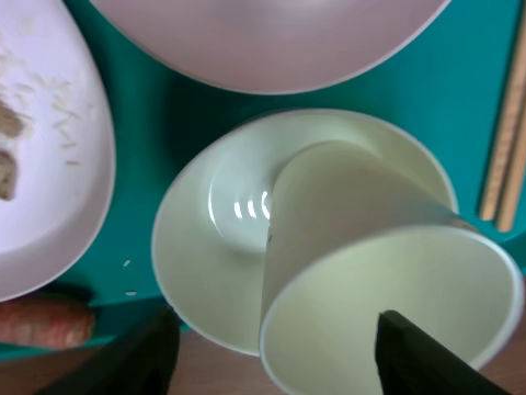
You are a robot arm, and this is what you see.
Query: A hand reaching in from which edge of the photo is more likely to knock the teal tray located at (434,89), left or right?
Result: right
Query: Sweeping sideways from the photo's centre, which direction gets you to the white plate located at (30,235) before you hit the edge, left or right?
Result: left
